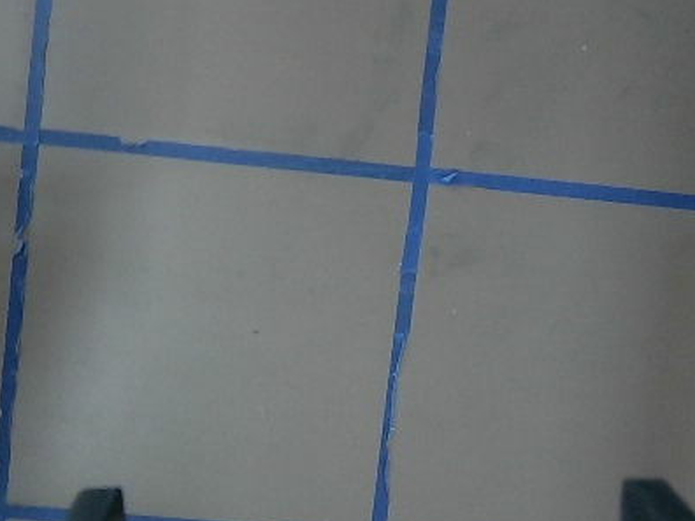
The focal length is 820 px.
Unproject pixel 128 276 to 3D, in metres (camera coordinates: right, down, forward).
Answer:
(-0.136, 0.010, 0.504)

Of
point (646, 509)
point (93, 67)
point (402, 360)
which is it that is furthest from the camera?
point (402, 360)

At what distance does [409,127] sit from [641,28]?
15.8 centimetres

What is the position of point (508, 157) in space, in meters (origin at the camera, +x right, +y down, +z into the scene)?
(0.101, -0.065, 0.515)

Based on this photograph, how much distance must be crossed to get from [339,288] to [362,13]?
0.172 meters

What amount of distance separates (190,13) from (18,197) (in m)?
0.155

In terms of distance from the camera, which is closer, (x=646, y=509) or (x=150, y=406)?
(x=646, y=509)

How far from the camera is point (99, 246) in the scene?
0.500 meters

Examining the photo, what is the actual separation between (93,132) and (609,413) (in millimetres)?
373

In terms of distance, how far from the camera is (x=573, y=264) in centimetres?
52.8

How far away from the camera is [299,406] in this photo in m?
0.525

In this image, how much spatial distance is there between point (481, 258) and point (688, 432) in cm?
17.9

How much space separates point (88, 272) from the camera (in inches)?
19.75

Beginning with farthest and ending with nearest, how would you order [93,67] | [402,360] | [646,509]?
[402,360]
[93,67]
[646,509]

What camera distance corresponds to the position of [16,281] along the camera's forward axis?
498 millimetres

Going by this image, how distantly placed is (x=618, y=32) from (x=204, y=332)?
0.321 meters

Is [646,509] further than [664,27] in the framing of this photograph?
No

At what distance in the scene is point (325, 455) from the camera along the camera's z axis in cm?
53.0

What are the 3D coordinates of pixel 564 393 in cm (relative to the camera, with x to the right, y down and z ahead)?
(13.9, 8.5, 53.8)

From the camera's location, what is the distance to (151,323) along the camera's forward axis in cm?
50.9

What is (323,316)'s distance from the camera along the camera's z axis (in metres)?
0.518

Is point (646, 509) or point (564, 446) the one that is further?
point (564, 446)

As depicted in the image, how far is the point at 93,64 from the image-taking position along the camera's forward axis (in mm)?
485
